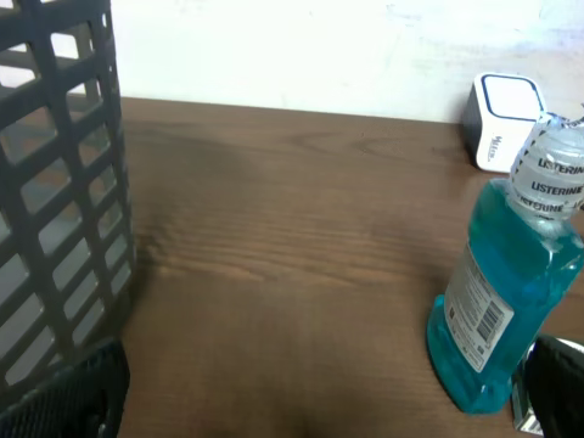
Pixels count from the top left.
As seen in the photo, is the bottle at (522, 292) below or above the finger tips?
above
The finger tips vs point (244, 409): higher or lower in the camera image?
higher
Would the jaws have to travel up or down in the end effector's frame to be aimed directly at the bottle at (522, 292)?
down
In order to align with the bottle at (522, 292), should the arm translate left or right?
right
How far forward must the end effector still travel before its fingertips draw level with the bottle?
82 millimetres
